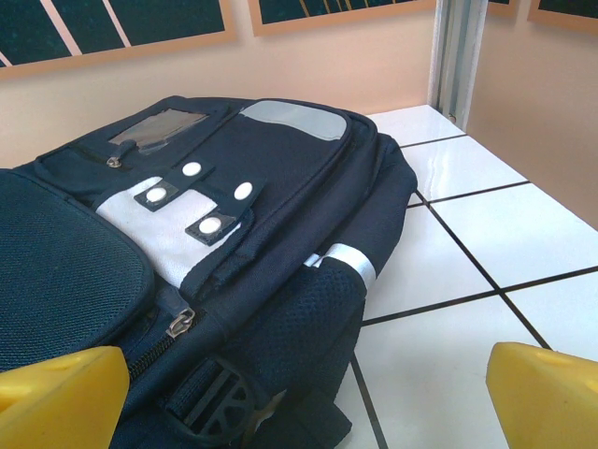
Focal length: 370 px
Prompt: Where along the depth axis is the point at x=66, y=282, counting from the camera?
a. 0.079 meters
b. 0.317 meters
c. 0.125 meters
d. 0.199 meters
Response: d.

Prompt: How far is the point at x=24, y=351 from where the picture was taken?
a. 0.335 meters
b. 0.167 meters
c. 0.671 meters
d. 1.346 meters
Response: b.

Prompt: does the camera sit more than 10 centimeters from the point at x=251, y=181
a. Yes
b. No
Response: a.

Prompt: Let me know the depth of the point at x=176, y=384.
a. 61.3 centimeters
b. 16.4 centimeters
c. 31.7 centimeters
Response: b.

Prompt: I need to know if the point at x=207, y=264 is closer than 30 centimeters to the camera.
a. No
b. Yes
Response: b.

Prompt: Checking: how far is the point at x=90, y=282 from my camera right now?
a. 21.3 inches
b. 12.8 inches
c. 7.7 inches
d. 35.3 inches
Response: c.

